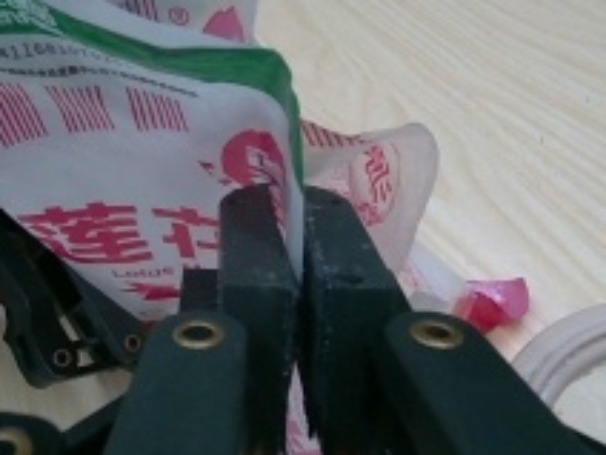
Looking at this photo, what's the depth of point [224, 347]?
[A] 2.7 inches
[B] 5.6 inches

A

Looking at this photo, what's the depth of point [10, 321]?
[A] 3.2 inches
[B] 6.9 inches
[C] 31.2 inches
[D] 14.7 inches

B

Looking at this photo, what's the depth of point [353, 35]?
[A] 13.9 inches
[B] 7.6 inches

A

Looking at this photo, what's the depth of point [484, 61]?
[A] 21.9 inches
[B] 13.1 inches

B

